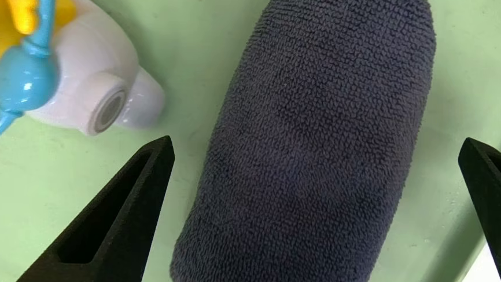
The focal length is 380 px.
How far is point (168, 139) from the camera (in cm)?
12.2
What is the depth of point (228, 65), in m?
0.15
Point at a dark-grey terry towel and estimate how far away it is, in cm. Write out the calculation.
Pixel: (280, 240)
Edges: (215, 126), (400, 190)
Span in pixels = sqrt((400 - 215)^2 + (190 - 126)^2) = 196 px
Physical span: about 6.1 cm
Distance from the camera = focal length * physical span / span in pixels = 380 * 6.1 / 196 = 11.8 cm
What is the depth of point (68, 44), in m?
0.10
